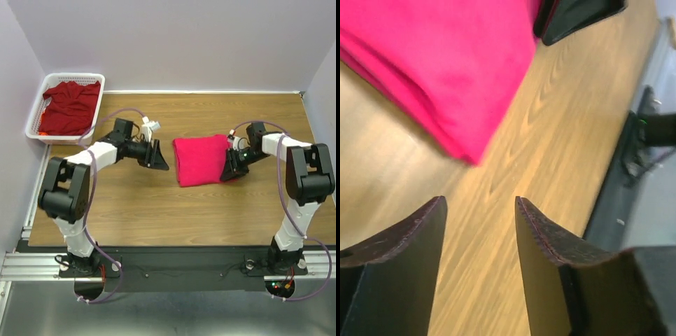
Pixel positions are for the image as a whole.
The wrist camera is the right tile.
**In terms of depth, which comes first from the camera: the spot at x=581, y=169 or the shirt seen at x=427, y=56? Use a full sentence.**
Between the shirt seen at x=427, y=56 and the spot at x=581, y=169, the nearer to the camera turns out to be the shirt seen at x=427, y=56.

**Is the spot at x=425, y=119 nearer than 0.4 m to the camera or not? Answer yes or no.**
Yes

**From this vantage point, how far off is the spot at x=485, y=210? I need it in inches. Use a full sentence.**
The distance between the lens and the spot at x=485, y=210 is 10.2 in.

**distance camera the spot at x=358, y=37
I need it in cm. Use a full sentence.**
In this image, the depth of the spot at x=358, y=37 is roughly 16.4 cm.

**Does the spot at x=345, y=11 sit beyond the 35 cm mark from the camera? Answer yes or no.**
No

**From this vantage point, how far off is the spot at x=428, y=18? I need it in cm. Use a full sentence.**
The spot at x=428, y=18 appears at a camera distance of 19.9 cm.

